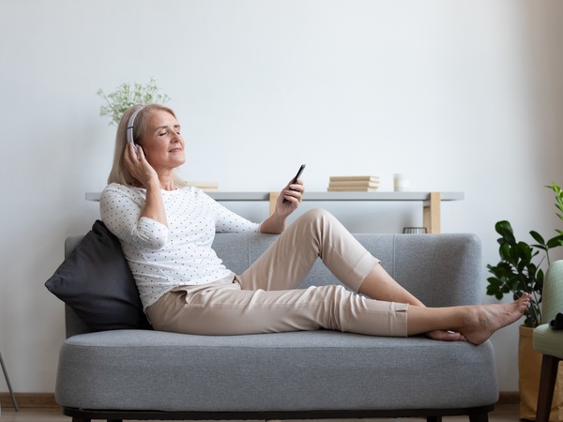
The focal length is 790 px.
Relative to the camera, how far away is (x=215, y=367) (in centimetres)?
229

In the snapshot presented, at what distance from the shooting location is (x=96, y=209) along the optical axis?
372cm

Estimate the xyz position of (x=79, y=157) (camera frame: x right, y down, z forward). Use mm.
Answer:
(-951, -254, 3718)

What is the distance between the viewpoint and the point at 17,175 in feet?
12.2

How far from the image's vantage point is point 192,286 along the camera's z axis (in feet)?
8.67

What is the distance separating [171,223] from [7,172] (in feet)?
4.41

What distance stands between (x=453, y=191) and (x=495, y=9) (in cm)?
92

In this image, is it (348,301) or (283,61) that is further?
(283,61)

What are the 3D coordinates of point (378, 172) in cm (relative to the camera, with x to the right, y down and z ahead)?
(46, -18, 375)

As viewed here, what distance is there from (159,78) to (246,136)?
0.49 meters

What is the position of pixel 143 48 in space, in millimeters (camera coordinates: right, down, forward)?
(-654, -769, 3734)

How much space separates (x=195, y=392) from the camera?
229cm

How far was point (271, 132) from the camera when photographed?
12.3ft

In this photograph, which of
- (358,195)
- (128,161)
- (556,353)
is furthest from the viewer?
(358,195)

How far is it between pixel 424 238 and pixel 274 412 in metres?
0.92

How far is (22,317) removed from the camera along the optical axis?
12.2ft

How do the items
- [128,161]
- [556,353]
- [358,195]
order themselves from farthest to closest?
1. [358,195]
2. [128,161]
3. [556,353]

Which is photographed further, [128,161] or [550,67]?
[550,67]

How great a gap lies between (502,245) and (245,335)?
4.94ft

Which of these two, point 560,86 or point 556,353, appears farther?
point 560,86

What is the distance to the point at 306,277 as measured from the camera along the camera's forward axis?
2889mm

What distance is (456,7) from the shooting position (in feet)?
12.4

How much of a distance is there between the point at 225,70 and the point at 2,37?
107cm
